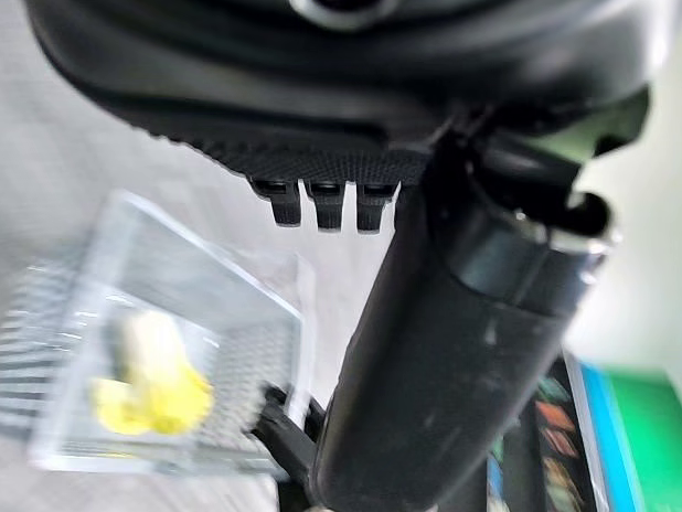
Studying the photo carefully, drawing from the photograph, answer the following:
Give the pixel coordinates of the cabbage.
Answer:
(152, 371)

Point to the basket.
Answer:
(230, 272)

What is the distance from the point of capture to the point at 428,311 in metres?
0.06

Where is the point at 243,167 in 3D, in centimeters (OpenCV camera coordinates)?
(-2.2, -2.1, 8.1)

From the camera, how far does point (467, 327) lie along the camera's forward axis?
63 millimetres

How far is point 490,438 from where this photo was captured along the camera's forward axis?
0.245 feet

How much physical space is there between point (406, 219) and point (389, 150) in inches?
0.57

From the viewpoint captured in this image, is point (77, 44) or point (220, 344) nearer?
point (77, 44)

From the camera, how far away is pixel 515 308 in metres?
0.06

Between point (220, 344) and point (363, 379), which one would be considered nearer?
point (363, 379)

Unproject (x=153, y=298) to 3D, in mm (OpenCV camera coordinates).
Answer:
(-345, 80, 647)

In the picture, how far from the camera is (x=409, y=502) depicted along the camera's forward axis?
0.09m

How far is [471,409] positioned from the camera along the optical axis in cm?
7.1

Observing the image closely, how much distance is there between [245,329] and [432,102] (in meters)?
0.73

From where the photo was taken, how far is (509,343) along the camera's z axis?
0.06 m

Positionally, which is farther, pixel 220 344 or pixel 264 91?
pixel 220 344

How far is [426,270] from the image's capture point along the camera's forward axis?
0.203 ft

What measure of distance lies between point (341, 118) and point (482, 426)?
2.76 inches
